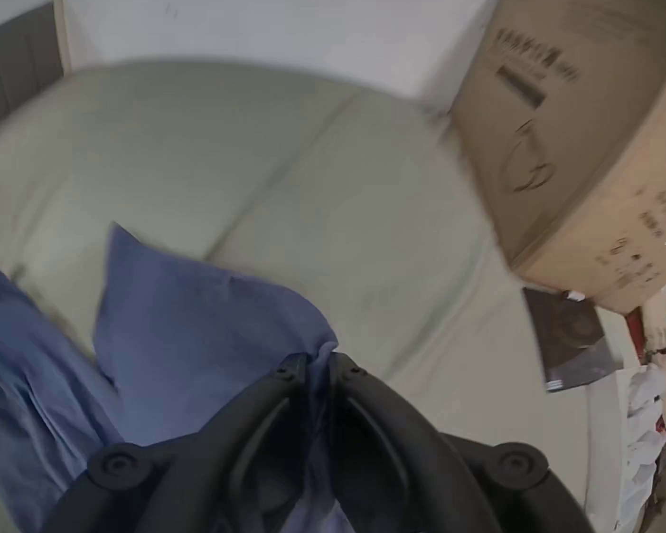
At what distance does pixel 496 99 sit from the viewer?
45.1 centimetres

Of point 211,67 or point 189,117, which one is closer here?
point 189,117

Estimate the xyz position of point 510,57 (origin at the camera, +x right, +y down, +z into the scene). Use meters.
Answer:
(0.403, -0.442, 0.385)

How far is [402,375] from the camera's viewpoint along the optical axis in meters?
0.253

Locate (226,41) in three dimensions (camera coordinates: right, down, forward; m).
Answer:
(-0.319, -0.687, 0.585)

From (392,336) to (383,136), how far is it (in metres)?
0.406

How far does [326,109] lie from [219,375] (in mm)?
536

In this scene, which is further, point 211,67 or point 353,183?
point 211,67

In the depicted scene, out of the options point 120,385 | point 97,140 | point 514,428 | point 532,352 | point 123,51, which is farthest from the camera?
point 123,51

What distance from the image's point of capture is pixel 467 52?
552mm

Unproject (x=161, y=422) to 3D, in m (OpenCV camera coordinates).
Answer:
(-0.137, 0.131, 0.168)

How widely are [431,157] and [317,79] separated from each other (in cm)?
40.2

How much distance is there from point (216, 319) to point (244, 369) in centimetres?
5.2

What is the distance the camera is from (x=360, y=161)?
0.428 metres

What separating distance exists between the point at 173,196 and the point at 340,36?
66.1cm

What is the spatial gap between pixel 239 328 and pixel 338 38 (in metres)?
0.788

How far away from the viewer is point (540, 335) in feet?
1.030

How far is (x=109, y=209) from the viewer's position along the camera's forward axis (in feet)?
0.880

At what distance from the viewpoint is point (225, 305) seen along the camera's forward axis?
9.17 inches

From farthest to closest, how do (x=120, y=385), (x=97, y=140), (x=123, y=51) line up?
1. (x=123, y=51)
2. (x=97, y=140)
3. (x=120, y=385)

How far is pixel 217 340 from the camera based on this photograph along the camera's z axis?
8.47 inches

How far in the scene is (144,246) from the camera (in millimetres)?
249

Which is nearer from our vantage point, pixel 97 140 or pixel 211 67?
pixel 97 140
